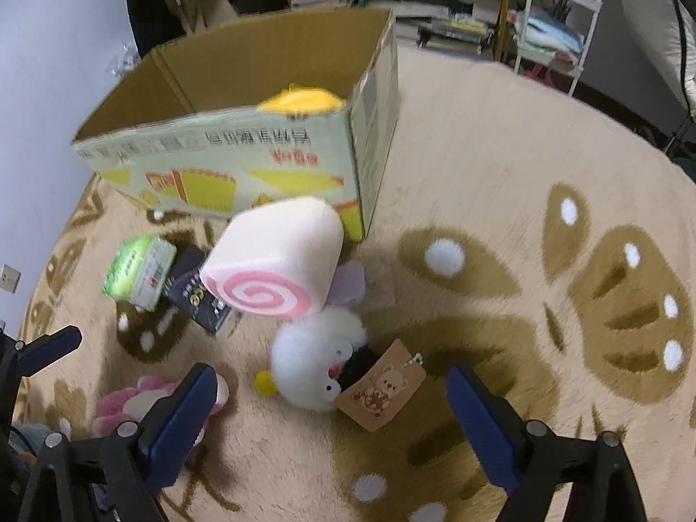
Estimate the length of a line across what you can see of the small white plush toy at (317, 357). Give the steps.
Actual size ≈ 3.9 cm
Edges: (275, 337), (341, 368)
Size in the image = sqrt((341 - 275)^2 + (368 - 337)^2) = 73 px
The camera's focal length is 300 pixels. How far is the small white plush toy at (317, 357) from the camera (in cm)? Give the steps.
Distance from the camera = focal length * actual size / size in the image = 300 * 3.9 / 73 = 16.0 cm
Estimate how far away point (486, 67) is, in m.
0.270
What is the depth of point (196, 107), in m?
0.283
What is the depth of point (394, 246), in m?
0.202
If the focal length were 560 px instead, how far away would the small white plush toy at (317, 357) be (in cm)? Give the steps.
Distance from the camera = focal length * actual size / size in the image = 560 * 3.9 / 73 = 29.9 cm
